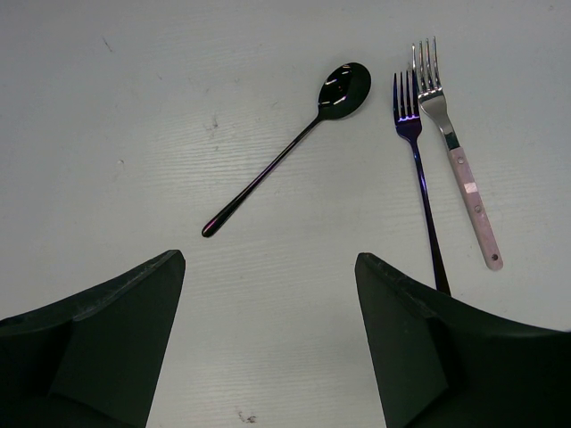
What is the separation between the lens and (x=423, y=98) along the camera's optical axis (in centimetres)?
31.7

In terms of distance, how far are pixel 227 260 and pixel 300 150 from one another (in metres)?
0.122

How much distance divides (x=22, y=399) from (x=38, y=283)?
1.061 ft

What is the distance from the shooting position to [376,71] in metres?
0.322

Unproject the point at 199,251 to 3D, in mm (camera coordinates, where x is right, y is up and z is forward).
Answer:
(-76, -29, 323)

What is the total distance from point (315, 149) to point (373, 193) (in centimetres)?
6.7

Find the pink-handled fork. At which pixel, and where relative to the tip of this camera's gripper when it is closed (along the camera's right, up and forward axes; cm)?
(459, 165), offset (16.4, 6.6, 16.0)

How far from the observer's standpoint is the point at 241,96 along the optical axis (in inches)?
12.84

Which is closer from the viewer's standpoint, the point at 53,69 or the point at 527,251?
the point at 527,251

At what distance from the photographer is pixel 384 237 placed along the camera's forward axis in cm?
31.7

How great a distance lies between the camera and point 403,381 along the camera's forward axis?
9.3cm

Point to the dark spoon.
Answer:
[285, 152]

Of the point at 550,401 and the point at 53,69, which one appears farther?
the point at 53,69

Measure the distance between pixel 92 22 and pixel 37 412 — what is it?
37.8 cm

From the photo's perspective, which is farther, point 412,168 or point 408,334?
point 412,168

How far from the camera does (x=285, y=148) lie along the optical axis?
32.3 centimetres

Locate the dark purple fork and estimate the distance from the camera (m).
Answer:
(419, 178), 0.316 m

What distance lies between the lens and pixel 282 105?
1.065 feet

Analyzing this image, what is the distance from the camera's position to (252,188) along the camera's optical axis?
0.323 m

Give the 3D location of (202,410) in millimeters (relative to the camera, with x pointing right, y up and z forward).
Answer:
(-73, -175, 317)
